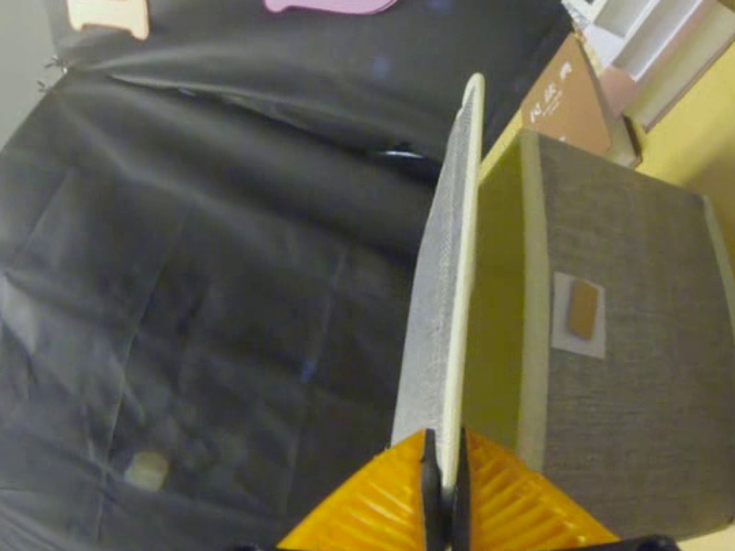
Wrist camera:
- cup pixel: not in this picture
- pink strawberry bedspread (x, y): not in view
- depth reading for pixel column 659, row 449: 0.17 m
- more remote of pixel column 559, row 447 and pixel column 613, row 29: pixel column 613, row 29
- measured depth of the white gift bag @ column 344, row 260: not found
